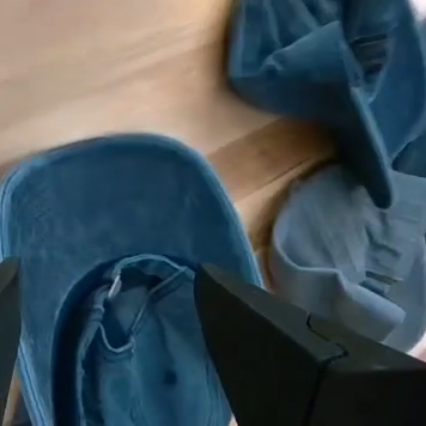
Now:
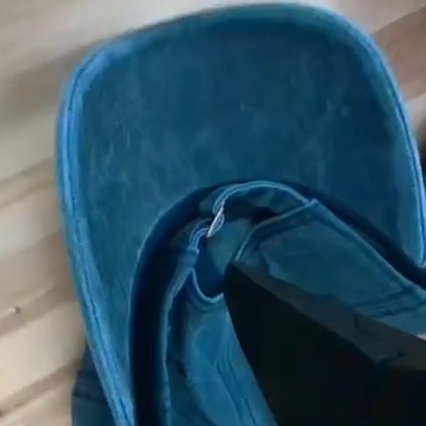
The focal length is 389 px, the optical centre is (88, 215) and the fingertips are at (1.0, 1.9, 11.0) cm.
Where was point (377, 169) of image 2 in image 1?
[223, 242]
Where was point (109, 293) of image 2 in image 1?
[35, 348]
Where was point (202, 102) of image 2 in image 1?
[97, 199]
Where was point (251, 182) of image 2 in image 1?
[139, 255]
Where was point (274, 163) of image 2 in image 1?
[155, 241]
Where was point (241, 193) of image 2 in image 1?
[132, 263]
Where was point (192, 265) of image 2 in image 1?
[99, 320]
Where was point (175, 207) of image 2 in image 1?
[84, 277]
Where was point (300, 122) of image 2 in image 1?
[169, 212]
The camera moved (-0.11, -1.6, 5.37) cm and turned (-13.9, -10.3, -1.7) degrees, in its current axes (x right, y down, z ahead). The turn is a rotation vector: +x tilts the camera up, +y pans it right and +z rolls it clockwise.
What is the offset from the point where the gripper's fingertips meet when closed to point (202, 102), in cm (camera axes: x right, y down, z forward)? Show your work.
In image 1: (97, 199)
Lens distortion: small
Corrected for the turn = (97, 199) rotated by (13.9, 10.3, 1.7) degrees = (172, 101)
Shift in x = 172 - 202 = -30 px
Pixels from centre = 172 - 88 = 84 px
Depth = (focal length · move right - pixels from centre · move ahead) / shift = (389 · (-0.11) - 84 · 5.37) / (-30) = (-42.79 - 451.08) / (-30) = -493.87 / (-30) = 16.5 cm
Right of the camera = (x - centre x) · depth / focal length = (202 - 88) · 16.5 / 389 = 4.8 cm
Down from the camera = (y - centre y) · depth / focal length = (102 - 215) · 16.5 / 389 = -4.8 cm
From the fingertips = (right, down, depth) - fingertips = (4.8, -4.8, 16.5) - (1.0, 1.9, 11.0) = (3.8, -6.7, 5.5) cm
Between the fingers? no
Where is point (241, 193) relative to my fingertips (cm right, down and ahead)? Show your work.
In image 1: (132, 263)
Lens distortion: small
Corrected for the turn = (132, 263) rotated by (13.9, 10.3, 1.7) degrees = (205, 170)
Shift in x = 205 - 241 = -36 px
Pixels from centre = 205 - 88 = 117 px
Depth = (focal length · move right - pixels from centre · move ahead) / shift = (389 · (-0.11) - 117 · 5.37) / (-36) = (-42.79 - 628.29) / (-36) = -671.08 / (-36) = 18.6 cm
Right of the camera = (x - centre x) · depth / focal length = (241 - 88) · 18.6 / 389 = 7.3 cm
Down from the camera = (y - centre y) · depth / focal length = (193 - 215) · 18.6 / 389 = -1.1 cm
From the fingertips = (right, down, depth) - fingertips = (7.3, -1.1, 18.6) - (1.0, 1.9, 11.0) = (6.3, -3.0, 7.6) cm
Between the fingers? no
